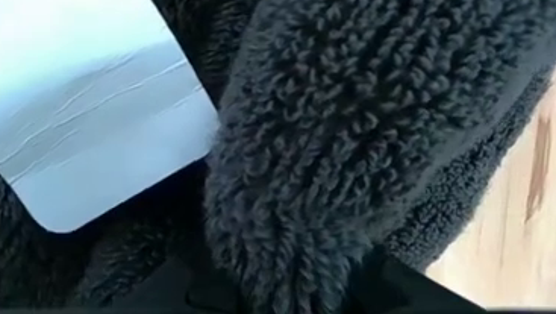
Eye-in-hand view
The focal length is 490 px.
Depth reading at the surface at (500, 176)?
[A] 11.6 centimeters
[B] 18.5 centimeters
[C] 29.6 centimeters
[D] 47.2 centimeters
B
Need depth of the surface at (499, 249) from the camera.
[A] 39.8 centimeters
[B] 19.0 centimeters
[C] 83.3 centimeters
B
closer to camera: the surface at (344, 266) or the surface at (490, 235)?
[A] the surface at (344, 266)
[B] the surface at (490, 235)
A
